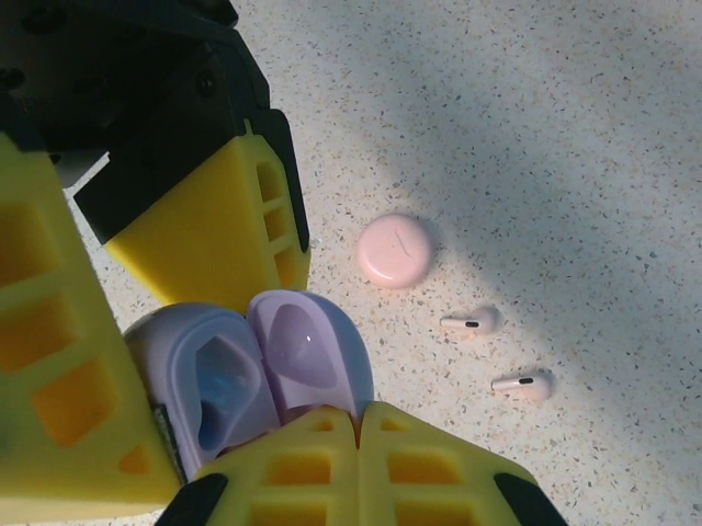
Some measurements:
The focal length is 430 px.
the depth at pixel [654, 341] in millimetres? 257 millimetres
am i right that the lid at pixel [313, 356] is further from camera than the shut pink case at pixel [397, 250]
(yes/no) no
Give me the range from the camera to pixel [449, 408]. (in millimetres) 259 millimetres
Distance of pixel [347, 351] from the lens in millimetres? 83 millimetres
